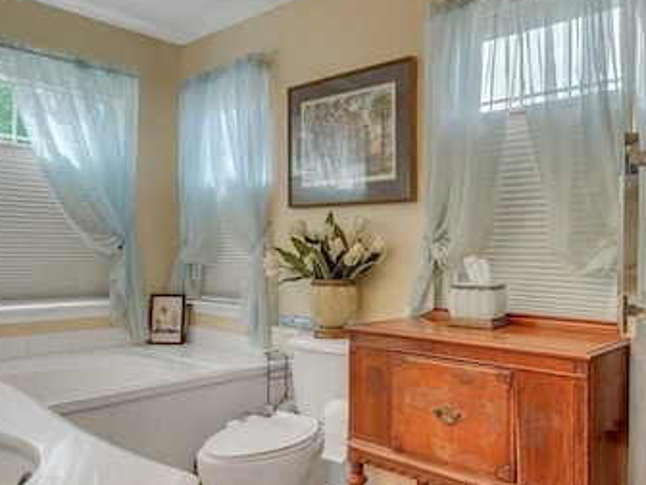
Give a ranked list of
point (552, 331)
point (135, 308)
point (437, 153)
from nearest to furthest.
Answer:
1. point (552, 331)
2. point (437, 153)
3. point (135, 308)

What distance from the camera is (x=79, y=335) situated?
3.34 meters

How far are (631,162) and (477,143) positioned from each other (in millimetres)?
1088

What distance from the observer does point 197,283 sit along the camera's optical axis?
3.60 metres

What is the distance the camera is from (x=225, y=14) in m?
3.31

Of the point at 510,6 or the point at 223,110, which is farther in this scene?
the point at 223,110

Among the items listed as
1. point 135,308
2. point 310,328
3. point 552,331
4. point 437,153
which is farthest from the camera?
point 135,308

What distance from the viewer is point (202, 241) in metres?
3.45

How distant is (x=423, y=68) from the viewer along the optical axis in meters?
2.31

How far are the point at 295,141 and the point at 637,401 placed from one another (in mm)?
2182

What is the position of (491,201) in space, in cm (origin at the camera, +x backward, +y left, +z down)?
(-203, -66, -16)

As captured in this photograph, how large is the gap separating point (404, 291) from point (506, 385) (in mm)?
938

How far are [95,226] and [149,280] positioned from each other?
0.47m

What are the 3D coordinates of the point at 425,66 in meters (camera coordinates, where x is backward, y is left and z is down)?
(-2.28, -0.45, -0.74)

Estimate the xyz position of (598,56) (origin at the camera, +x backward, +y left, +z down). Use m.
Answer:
(-1.72, -0.92, -0.62)

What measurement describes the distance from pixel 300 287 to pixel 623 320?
203 cm

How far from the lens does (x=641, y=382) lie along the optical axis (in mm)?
996

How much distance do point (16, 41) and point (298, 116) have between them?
1504 millimetres

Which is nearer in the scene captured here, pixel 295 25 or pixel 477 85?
pixel 477 85

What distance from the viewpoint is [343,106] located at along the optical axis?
2651 millimetres

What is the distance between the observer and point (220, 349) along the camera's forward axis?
131 inches

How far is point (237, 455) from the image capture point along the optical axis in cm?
201
